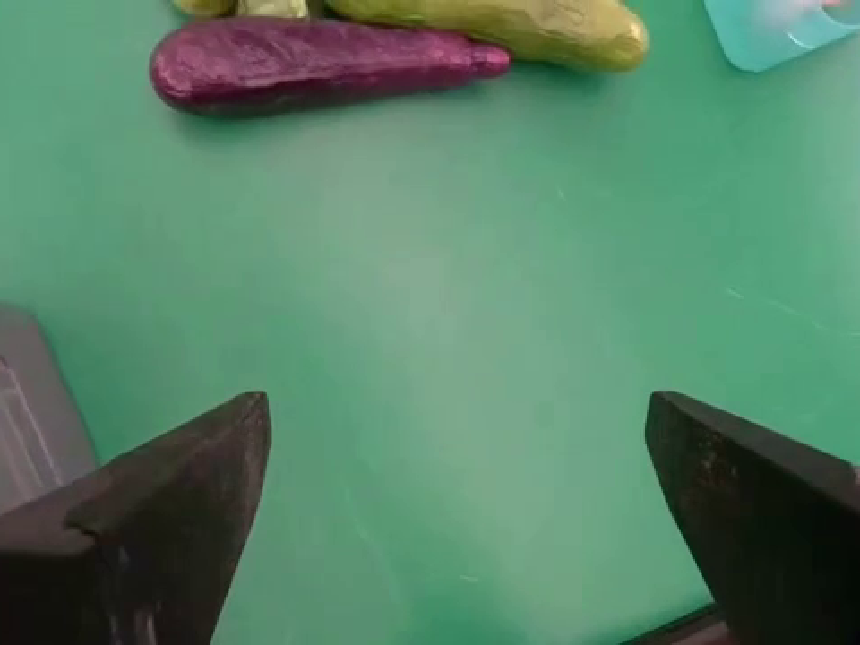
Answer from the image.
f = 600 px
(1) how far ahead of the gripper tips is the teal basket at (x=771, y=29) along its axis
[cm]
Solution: Close to 24.2cm.
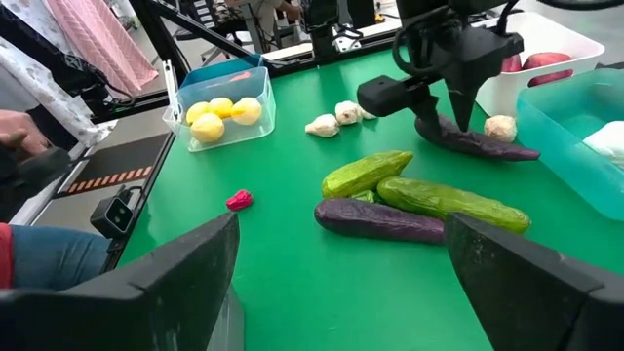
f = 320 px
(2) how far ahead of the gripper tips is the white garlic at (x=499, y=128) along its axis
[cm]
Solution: Close to 34.4cm.
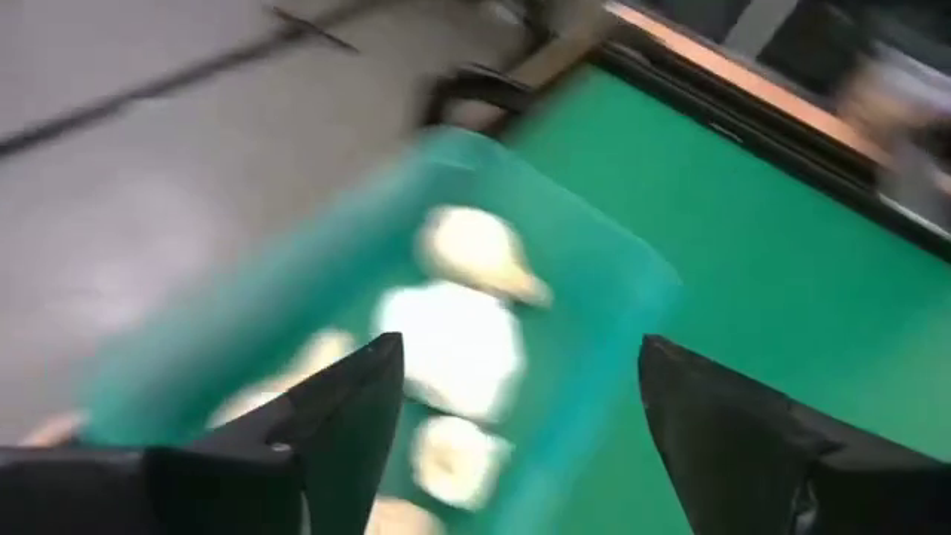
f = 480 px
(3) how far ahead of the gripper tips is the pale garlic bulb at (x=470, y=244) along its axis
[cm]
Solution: Close to 12.2cm.
